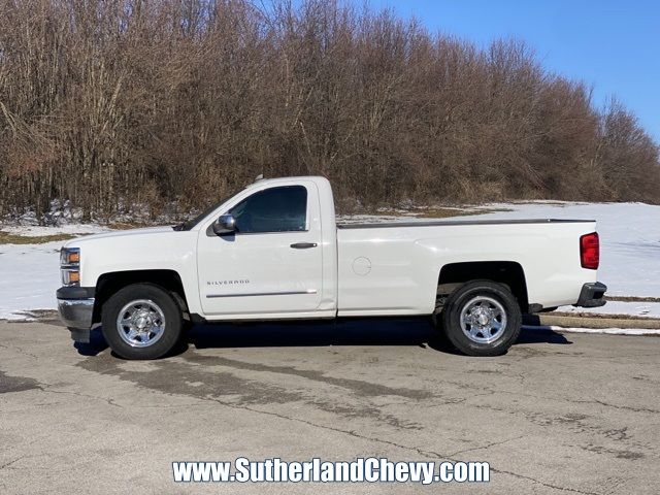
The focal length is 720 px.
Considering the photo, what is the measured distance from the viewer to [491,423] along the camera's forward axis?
5633 millimetres

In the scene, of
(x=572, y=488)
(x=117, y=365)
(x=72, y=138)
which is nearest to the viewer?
(x=572, y=488)

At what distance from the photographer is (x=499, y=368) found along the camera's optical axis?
753 cm

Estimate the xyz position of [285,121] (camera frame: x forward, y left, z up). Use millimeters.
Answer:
(33031, 2060, 5801)

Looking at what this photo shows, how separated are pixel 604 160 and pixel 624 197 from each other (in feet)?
13.7

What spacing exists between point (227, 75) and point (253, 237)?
81.2 ft

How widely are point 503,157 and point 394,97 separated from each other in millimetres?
14062

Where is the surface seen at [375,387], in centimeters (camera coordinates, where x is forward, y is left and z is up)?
(679, -43, -132)

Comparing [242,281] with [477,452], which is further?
[242,281]

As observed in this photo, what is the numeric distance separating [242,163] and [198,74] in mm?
4136

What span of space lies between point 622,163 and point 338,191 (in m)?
47.4

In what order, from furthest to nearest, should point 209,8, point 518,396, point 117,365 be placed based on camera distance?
point 209,8 > point 117,365 > point 518,396

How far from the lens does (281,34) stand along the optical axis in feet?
117

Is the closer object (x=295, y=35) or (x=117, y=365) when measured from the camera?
(x=117, y=365)

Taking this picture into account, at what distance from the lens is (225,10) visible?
32.7m

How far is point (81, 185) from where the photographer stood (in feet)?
88.2

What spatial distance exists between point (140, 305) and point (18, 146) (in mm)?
17018

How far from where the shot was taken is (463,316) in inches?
318

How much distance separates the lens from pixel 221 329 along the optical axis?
10.0 m

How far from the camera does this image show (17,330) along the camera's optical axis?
33.0 feet

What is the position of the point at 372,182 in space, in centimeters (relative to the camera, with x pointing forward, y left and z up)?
(3809, -227, 347)

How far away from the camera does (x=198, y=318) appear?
7.91 metres

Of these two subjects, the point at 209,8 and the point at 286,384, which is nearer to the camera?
the point at 286,384
